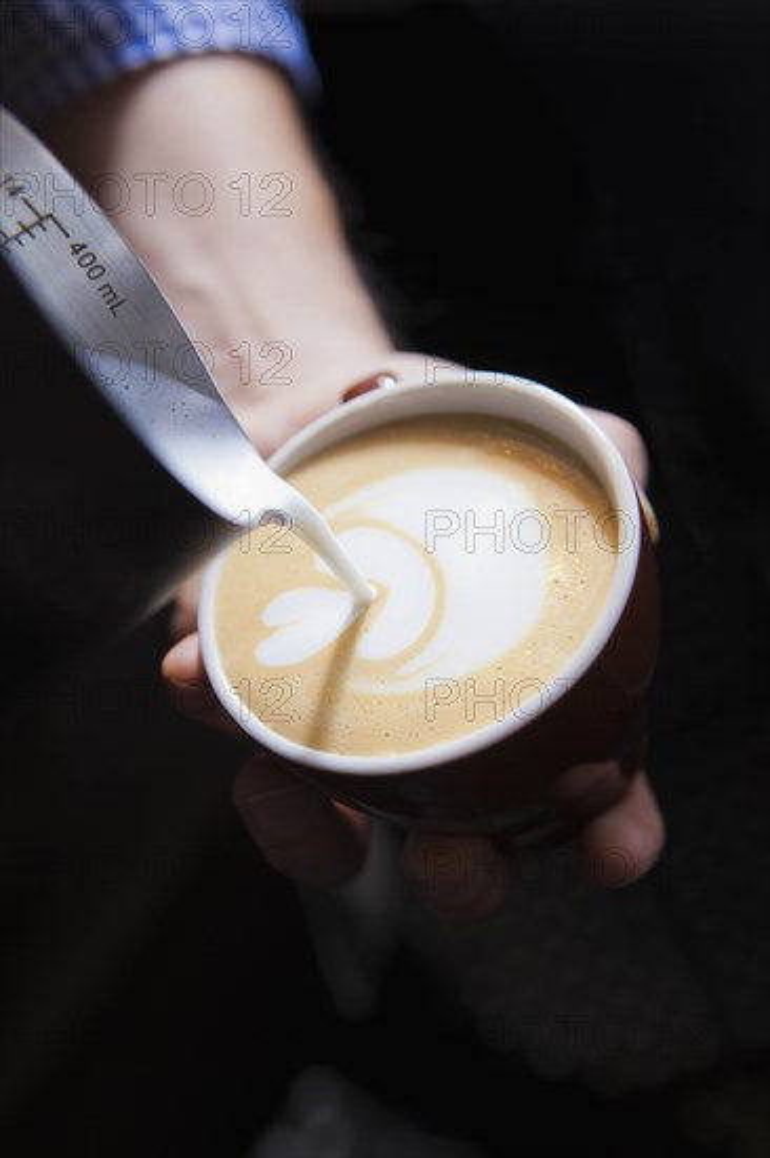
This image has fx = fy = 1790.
Prompt: the cup rim further than 200 millimetres from cam
Answer in JSON.
Response: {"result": true}

Prompt: For my depth test, please say which of the point at (97, 438) and the point at (548, 599) is the farther object. Answer in JSON.
Response: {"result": "point at (548, 599)"}

Prompt: Is it the coffee cup or the point at (156, 87) that's farther from the camera? Answer in JSON.
Response: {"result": "point at (156, 87)"}

